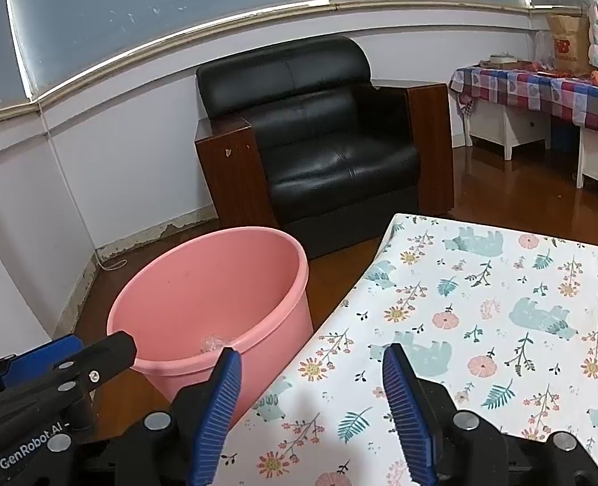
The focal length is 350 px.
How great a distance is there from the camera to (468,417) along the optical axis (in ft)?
0.23

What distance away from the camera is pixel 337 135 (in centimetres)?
143.8

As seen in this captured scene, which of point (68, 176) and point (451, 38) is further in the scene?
point (451, 38)

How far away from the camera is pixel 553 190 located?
1365mm

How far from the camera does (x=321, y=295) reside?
3.677ft

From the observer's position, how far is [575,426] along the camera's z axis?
155 millimetres

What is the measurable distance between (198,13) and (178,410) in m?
1.81

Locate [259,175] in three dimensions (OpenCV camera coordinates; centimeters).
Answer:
(-12.5, -21.4, 109.0)

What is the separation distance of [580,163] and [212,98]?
1.75 meters

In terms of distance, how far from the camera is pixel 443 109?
1133 millimetres

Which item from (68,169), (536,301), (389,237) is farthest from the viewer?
(68,169)

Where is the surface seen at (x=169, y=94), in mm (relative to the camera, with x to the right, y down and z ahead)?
(-644, -742, 1543)

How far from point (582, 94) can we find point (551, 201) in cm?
53.4

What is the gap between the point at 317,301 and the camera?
1096 millimetres

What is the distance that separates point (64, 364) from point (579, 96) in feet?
5.86

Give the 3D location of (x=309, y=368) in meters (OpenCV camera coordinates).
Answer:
(0.008, 0.097, 0.260)

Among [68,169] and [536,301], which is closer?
[536,301]

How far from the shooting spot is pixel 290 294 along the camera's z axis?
0.962ft

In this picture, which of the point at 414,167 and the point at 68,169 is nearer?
the point at 414,167

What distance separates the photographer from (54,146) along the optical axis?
1465 mm

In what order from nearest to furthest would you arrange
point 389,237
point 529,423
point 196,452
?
point 196,452 → point 529,423 → point 389,237

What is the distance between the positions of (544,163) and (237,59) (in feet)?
5.76

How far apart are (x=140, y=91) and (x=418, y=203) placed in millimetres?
1394
